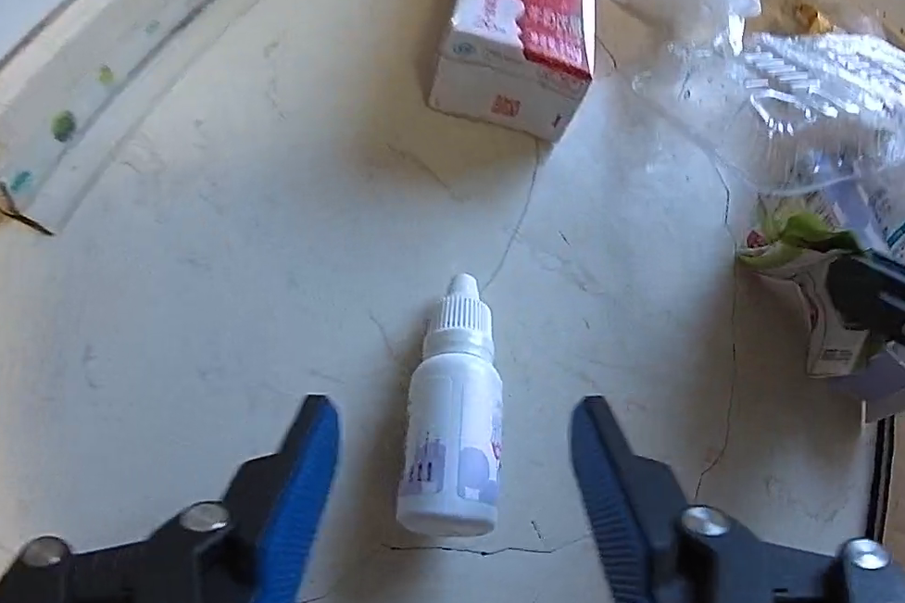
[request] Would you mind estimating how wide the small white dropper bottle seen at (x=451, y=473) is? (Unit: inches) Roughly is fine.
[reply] About 1 inch.
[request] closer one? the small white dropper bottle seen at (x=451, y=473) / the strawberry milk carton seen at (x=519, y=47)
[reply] The small white dropper bottle.
